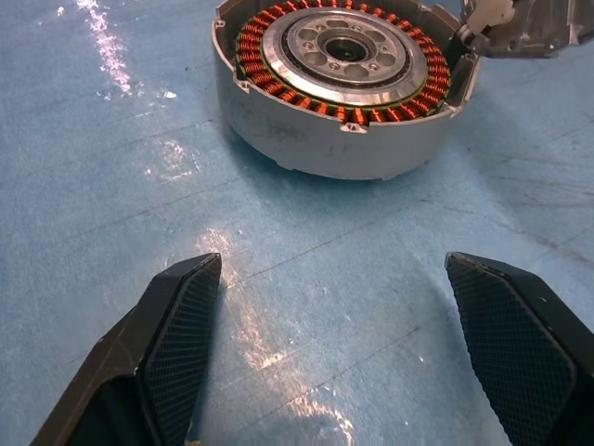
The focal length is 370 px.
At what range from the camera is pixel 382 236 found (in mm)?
127

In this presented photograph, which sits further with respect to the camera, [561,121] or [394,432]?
[561,121]

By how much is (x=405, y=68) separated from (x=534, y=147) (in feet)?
0.233

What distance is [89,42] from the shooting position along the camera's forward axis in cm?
17.3

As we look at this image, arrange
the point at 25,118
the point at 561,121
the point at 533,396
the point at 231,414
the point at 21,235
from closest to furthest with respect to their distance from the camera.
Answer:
the point at 533,396 → the point at 231,414 → the point at 21,235 → the point at 25,118 → the point at 561,121

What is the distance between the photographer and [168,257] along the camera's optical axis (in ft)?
0.387

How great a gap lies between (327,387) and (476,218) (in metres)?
0.082

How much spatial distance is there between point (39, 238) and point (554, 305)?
0.143m

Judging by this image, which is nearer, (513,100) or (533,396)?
(533,396)

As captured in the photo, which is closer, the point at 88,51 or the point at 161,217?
the point at 161,217

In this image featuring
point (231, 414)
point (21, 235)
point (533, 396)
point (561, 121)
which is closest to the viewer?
point (533, 396)

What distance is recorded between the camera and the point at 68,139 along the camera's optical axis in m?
0.141

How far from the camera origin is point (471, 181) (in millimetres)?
143

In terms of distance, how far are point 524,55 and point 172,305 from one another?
0.129 metres

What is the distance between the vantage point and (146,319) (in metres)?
0.067

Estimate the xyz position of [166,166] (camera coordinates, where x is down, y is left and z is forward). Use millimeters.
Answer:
(-22, 48, 137)

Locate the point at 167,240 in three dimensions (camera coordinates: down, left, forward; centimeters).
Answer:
(0.5, 4.2, 12.1)

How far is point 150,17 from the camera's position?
186mm

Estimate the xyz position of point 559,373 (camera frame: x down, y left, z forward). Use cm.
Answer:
(2.5, -4.5, 6.1)

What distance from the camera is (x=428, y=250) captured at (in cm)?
12.5

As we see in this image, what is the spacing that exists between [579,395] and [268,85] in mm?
113

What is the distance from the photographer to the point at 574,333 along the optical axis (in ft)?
0.207

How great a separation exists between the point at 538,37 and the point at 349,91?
0.194 feet
